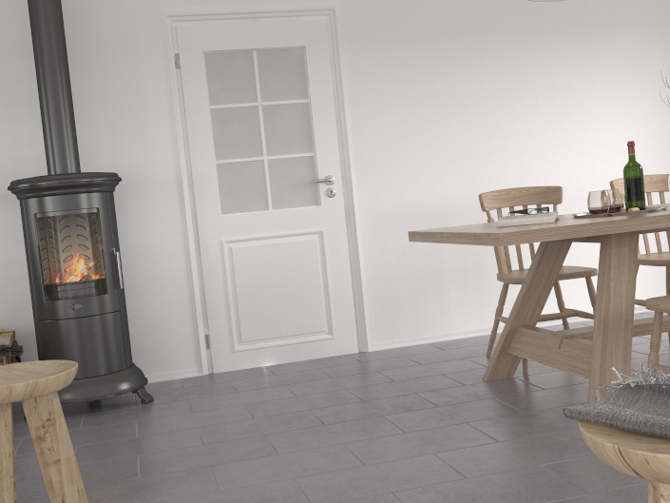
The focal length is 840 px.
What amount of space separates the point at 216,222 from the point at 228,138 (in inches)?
19.6

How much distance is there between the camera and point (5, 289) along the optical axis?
4.61 meters

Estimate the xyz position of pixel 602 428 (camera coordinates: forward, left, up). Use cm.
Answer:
(146, -46, -31)

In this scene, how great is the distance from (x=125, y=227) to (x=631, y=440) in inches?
149

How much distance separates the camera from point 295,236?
197 inches

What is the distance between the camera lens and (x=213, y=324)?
16.1ft

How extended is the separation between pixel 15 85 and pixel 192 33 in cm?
101

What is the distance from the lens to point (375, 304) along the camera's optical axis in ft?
16.8

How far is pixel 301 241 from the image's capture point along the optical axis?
500 centimetres

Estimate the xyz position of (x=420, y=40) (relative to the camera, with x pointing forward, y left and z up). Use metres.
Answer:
(5.14, -0.52, 1.29)

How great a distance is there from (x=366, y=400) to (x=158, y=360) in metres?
1.51

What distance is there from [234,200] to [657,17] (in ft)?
9.95

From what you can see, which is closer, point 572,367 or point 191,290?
point 572,367

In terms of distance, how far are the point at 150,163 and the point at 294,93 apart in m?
0.94

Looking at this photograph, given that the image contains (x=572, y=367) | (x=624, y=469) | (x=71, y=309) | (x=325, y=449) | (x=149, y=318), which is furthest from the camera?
(x=149, y=318)

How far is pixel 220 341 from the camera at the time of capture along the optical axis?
4.91m

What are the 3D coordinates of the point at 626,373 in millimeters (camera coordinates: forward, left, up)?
(3181, -1104, -460)

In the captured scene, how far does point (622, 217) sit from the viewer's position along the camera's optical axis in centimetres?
325

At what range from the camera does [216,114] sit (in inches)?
192

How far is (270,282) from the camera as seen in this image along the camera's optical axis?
497 centimetres

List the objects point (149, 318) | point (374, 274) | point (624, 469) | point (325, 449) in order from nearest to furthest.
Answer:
1. point (624, 469)
2. point (325, 449)
3. point (149, 318)
4. point (374, 274)

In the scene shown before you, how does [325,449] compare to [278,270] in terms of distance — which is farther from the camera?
[278,270]
